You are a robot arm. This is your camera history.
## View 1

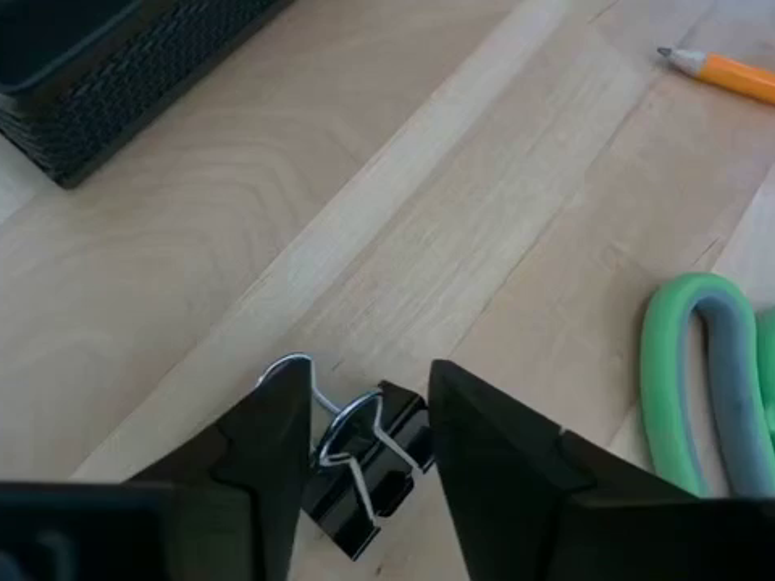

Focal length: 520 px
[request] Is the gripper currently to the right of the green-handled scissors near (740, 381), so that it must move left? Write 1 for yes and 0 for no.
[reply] 0
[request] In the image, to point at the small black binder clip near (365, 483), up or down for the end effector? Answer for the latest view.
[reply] down
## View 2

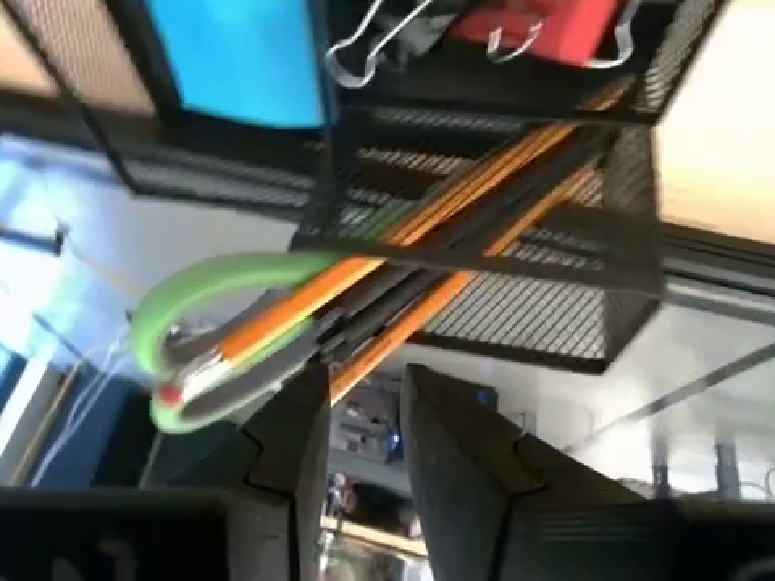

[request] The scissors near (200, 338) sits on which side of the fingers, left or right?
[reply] left
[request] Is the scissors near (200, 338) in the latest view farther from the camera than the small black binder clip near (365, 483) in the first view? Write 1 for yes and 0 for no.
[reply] 1
